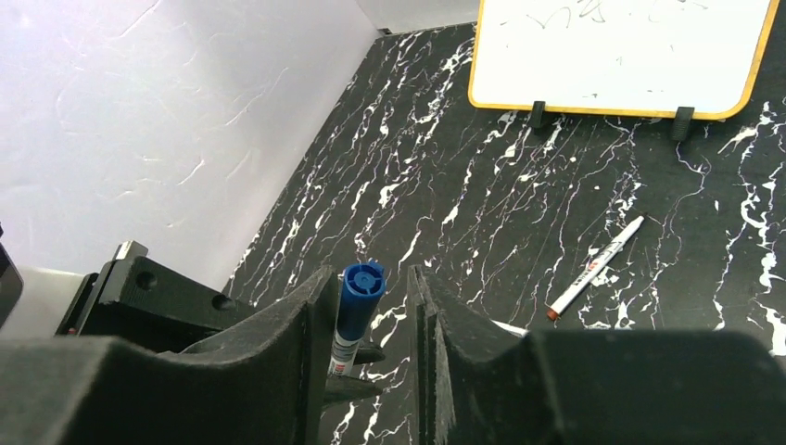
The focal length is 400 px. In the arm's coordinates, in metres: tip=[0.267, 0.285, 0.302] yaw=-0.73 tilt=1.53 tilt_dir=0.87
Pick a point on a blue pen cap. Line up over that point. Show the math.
Blue pen cap: pixel (364, 275)
Where the gripper would land: (566, 410)
Offset right in the picture ≈ 0.015 m (as if seen from straight overhead; perspective puts the point's pixel left of the landing spot)
Offset up in the picture ≈ -0.016 m (as if seen from straight overhead; perspective puts the point's pixel above the landing spot)
Picture right, in the arm's axes = (cos(yaw), sin(yaw)) = (cos(-0.73), sin(-0.73)) = (0.745, -0.667)
Picture up, in the arm's axes = (-sin(yaw), cos(yaw)) = (0.667, 0.745)
Move = offset right · picture right + offset up · picture up = 0.015 · (0.745, -0.667) + (-0.016) · (0.667, 0.745) = (0.001, -0.022) m
Target = tip + move = (0.267, 0.285) + (0.001, -0.022) = (0.268, 0.263) m
Length of the move = √(0.001² + (-0.022)²) = 0.022 m
Lined up before moving (within 0.02 m)? 0.022 ≥ 0.02, so no
